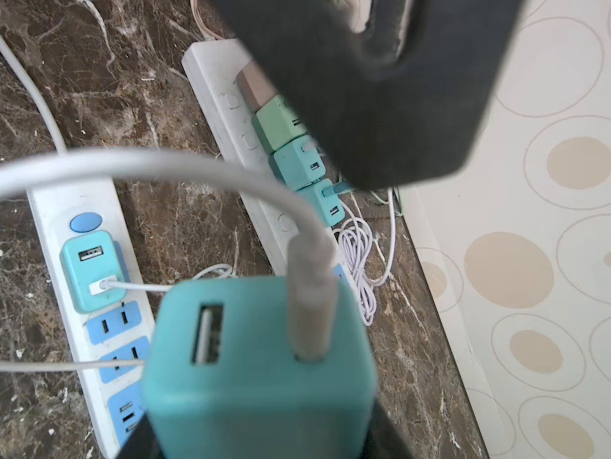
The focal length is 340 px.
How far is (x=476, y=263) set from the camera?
1.781 feet

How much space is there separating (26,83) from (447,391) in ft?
1.973

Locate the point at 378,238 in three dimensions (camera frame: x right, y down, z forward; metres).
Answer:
(0.100, 0.010, 0.492)

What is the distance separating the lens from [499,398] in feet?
1.895

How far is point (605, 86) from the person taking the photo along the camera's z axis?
1.304 ft

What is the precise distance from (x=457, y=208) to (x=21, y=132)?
1.765 ft

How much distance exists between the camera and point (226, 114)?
12.15 inches

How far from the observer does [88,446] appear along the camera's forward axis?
0.719ft

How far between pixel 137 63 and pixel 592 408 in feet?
2.198

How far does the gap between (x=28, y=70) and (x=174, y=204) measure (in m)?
0.147

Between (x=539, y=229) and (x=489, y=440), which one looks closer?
(x=539, y=229)

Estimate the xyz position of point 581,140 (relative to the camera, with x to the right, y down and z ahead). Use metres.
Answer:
(0.316, -0.098, 0.425)

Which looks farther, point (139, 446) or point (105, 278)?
point (105, 278)

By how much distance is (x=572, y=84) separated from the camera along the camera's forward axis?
414 millimetres

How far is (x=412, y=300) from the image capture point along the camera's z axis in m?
0.516

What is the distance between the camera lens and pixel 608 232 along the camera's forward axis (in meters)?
0.439

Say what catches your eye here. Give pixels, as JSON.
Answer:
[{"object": "teal plug", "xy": [258, 384]}]

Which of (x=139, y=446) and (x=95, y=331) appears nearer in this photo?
(x=139, y=446)
